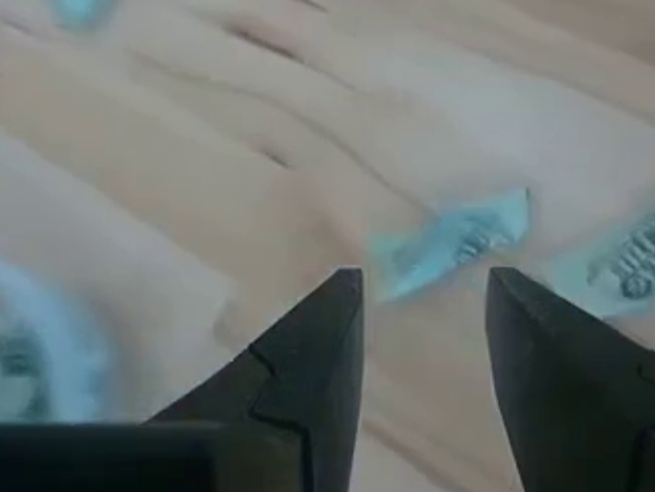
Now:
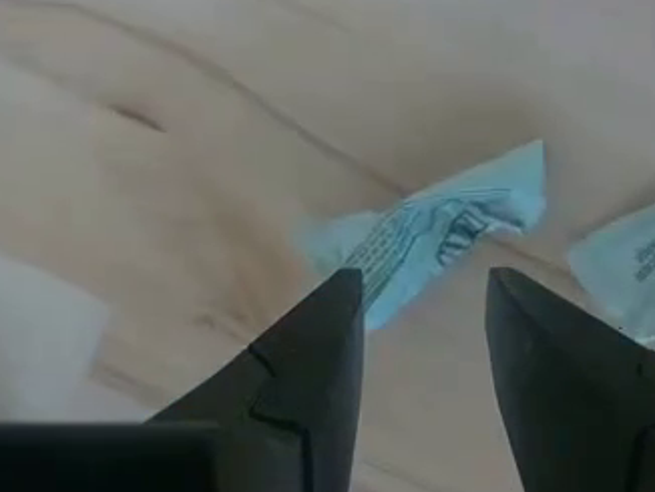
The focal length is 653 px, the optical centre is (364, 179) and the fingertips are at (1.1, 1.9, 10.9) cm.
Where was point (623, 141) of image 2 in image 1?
[579, 192]
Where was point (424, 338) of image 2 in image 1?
[440, 318]
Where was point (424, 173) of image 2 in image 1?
[450, 205]
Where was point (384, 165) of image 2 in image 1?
[426, 199]
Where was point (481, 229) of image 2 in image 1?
[484, 244]
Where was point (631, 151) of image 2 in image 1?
[584, 200]
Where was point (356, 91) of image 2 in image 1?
[413, 152]
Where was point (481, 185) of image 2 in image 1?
[486, 213]
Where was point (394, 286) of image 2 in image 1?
[423, 267]
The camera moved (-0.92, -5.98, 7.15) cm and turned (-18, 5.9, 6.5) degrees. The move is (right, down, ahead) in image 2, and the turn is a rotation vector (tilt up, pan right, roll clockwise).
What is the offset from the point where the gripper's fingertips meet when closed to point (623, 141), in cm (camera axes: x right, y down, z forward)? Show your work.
Same point in image 1: (579, 192)
Lens distortion: small
With the camera's turn undone = (579, 192) rotated by (18, -5.9, -6.5) degrees = (503, -38)
Disparity in y = -38 - 141 = -179 px
Pixels from centre = -38 - 179 = -217 px
Depth = (focal length · move down - pixels from centre · move ahead) / disparity = (653 · (-5.98) - (-217) · 7.15) / (-179) = (-3904.94 - (-1551.55)) / (-179) = -2353.39 / (-179) = 13.1 cm
Right of the camera = (x - centre x) · depth / focal length = (623 - 364) · 13.1 / 653 = 5.2 cm
Down from the camera = (y - centre y) · depth / focal length = (141 - 179) · 13.1 / 653 = -0.8 cm
Offset = (right, down, depth) - fingertips = (5.2, -0.8, 13.1) - (1.1, 1.9, 10.9) = (4.1, -2.7, 2.2) cm
Between the fingers? no
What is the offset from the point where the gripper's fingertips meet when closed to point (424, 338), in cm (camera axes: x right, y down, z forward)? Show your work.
Same point in image 1: (440, 318)
Lens distortion: small
With the camera's turn undone = (440, 318) rotated by (18, -5.9, -6.5) degrees = (375, 105)
Disparity in y = 105 - 338 = -233 px
Pixels from centre = 105 - 179 = -74 px
Depth = (focal length · move down - pixels from centre · move ahead) / disparity = (653 · (-5.98) - (-74) · 7.15) / (-233) = (-3904.94 - (-529.1)) / (-233) = -3375.84 / (-233) = 14.5 cm
Right of the camera = (x - centre x) · depth / focal length = (424 - 364) · 14.5 / 653 = 1.3 cm
Down from the camera = (y - centre y) · depth / focal length = (338 - 179) · 14.5 / 653 = 3.5 cm
Offset = (right, down, depth) - fingertips = (1.3, 3.5, 14.5) - (1.1, 1.9, 10.9) = (0.2, 1.6, 3.6) cm
Between the fingers? no
